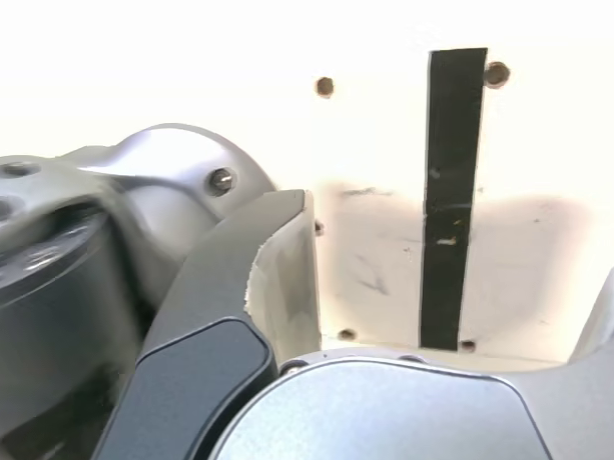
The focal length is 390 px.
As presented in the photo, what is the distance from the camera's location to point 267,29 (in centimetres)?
15.3

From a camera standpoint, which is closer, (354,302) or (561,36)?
(561,36)

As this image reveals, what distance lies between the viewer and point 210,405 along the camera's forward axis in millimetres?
60

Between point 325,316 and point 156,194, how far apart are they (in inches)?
4.38

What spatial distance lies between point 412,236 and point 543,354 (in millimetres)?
95

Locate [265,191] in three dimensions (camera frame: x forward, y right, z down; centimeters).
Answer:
(18.0, -1.9, -1.8)

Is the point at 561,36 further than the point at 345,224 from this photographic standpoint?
No

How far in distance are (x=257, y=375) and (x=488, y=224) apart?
14.0 centimetres

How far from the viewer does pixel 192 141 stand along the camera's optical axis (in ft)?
0.569

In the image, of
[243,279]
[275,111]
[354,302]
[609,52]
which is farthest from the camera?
[354,302]

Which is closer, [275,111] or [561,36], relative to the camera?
[561,36]

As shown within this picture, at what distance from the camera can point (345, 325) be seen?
21.9 centimetres

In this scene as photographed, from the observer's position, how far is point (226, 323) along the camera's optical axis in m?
0.073

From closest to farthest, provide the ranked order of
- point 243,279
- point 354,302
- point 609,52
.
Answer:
1. point 243,279
2. point 609,52
3. point 354,302

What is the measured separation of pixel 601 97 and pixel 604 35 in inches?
0.80

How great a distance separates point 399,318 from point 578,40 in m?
0.142

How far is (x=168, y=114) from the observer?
0.181 metres

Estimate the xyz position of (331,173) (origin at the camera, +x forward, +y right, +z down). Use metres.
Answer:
(0.176, 0.011, -0.025)

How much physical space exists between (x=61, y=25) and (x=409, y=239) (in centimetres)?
18.4

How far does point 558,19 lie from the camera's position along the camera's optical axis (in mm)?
130

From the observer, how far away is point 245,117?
0.173 m

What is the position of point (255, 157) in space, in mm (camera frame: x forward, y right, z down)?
(181, -24, -34)

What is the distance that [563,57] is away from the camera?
134 millimetres
